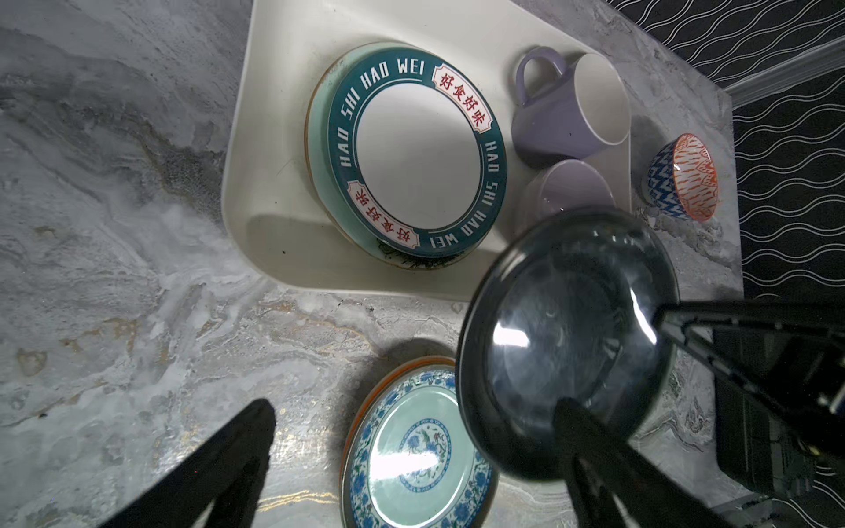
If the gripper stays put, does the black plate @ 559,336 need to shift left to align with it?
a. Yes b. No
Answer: a. Yes
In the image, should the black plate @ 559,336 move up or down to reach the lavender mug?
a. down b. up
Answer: b. up
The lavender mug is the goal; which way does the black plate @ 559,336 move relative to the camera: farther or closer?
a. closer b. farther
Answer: b. farther
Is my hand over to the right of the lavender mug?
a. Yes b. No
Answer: b. No
